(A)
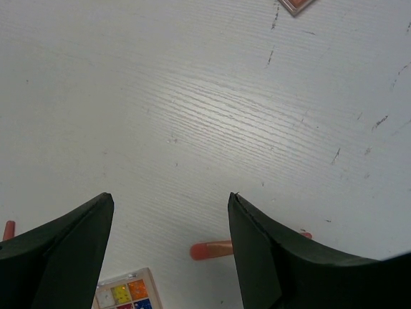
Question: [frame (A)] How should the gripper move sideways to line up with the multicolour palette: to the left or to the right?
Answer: Left.

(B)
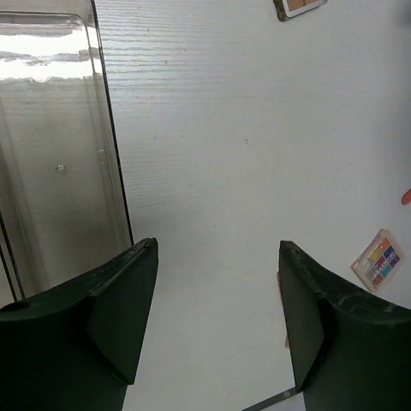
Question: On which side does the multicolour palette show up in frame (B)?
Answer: Right.

